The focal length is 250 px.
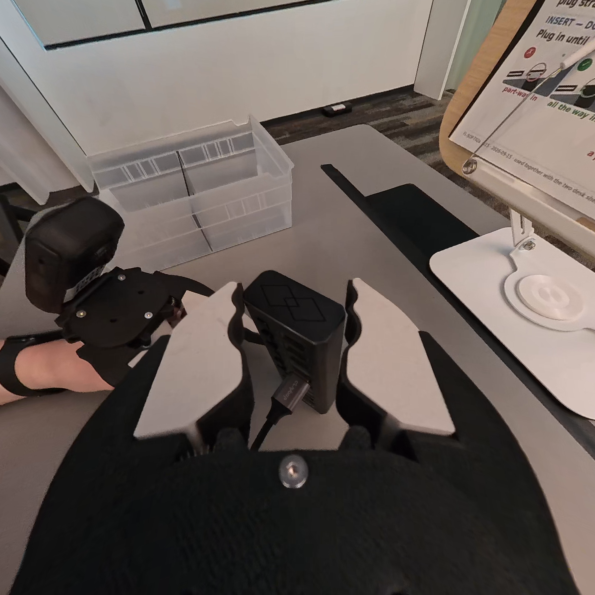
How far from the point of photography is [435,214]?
0.398 m

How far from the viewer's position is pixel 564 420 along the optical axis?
223mm

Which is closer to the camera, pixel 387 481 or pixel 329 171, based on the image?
pixel 387 481

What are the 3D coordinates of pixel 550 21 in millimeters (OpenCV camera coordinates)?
(180, -196, 178)

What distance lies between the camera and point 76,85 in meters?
1.849

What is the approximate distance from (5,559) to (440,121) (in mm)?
3142

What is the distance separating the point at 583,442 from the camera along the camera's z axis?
213 millimetres

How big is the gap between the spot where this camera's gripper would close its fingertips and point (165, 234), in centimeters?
26.5

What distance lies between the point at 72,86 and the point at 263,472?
291.9 centimetres

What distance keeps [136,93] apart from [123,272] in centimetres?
266.5

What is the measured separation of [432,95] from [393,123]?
753 mm

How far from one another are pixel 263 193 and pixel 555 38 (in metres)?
0.283

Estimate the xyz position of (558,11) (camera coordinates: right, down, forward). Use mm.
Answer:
(182, -199, 174)

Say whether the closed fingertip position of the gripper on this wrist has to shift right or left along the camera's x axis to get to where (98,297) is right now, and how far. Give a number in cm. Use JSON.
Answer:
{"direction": "left", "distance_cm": 15.2}

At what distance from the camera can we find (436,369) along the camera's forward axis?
76mm

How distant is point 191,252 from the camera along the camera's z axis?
1.217 feet

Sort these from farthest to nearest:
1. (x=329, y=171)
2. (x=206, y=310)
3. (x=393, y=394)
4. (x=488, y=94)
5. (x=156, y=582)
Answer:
(x=329, y=171), (x=488, y=94), (x=206, y=310), (x=393, y=394), (x=156, y=582)

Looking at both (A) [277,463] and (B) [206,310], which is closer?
(A) [277,463]

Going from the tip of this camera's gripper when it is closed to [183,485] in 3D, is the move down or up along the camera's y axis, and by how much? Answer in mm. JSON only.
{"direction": "down", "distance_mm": 44}

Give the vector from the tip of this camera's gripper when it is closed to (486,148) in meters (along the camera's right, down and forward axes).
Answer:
(0.163, -0.120, 0.069)

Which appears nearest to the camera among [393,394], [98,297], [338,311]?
[393,394]

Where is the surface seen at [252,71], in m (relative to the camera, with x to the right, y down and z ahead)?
(-0.387, -1.959, 2.160)

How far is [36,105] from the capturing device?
1.716 meters

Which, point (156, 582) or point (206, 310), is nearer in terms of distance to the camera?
point (156, 582)

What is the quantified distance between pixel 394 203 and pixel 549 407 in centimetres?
33.2

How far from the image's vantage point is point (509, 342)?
0.264 m

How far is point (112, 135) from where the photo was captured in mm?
2122
